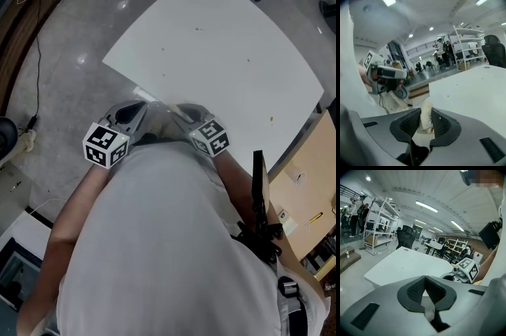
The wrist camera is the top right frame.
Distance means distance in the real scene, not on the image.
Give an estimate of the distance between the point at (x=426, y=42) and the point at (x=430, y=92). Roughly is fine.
7.6 m
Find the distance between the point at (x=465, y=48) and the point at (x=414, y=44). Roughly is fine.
5.8 m
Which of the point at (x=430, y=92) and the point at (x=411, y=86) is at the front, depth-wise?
The point at (x=430, y=92)
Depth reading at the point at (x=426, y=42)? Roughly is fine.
5.6 m
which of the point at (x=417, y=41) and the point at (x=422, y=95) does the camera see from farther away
The point at (x=417, y=41)
